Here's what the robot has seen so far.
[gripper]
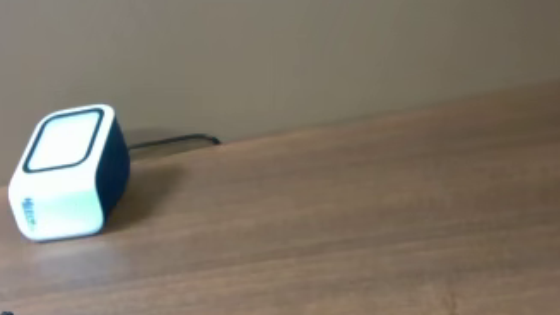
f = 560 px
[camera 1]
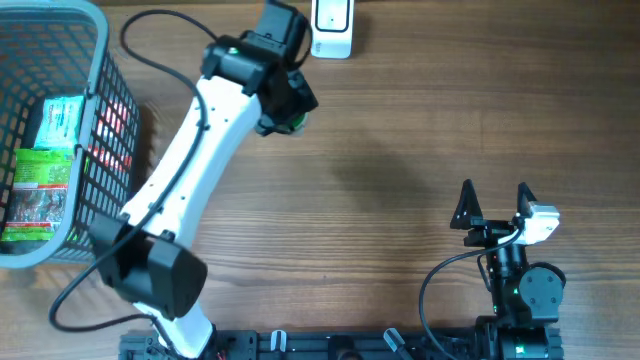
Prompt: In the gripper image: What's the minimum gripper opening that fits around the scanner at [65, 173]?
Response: approx. 11.0 cm

